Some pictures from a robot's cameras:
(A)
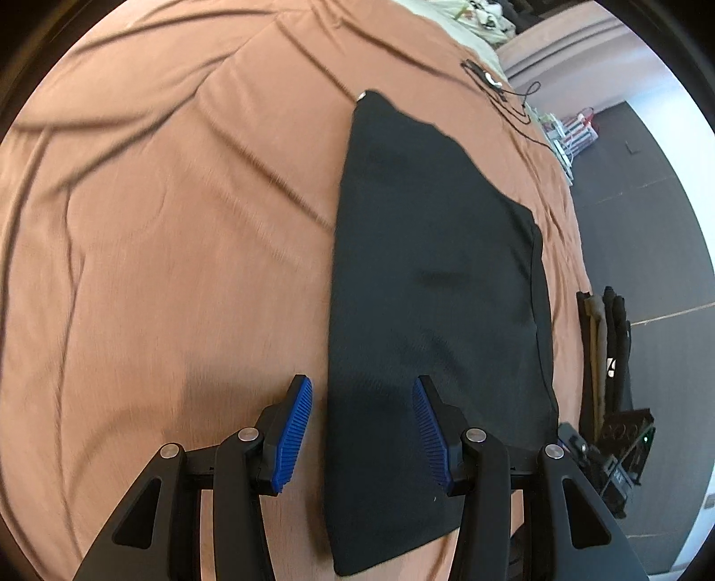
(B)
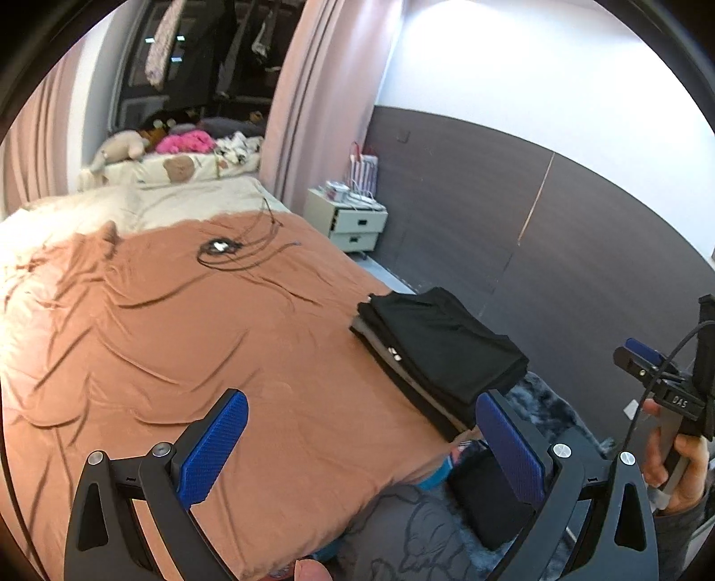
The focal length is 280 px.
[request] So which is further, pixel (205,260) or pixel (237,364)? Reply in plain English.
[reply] That's pixel (205,260).
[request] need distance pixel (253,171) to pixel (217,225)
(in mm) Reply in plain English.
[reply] That's roughly 836 millimetres.
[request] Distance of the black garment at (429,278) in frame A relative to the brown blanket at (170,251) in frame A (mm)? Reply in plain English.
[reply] Approximately 141 millimetres.
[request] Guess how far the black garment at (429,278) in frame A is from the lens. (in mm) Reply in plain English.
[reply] I'd say 162 millimetres.
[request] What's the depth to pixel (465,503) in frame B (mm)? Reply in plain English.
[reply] Depth: 655 millimetres.
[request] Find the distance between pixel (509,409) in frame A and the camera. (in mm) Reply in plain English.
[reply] Close to 182 millimetres.
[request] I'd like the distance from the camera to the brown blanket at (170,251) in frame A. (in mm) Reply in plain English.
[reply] It's roughly 95 millimetres from the lens.
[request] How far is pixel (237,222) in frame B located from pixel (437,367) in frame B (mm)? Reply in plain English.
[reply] About 863 millimetres.
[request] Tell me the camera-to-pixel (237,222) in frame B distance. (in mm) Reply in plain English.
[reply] Depth: 923 millimetres.
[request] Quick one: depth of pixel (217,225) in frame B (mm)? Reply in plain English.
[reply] Depth: 880 millimetres.
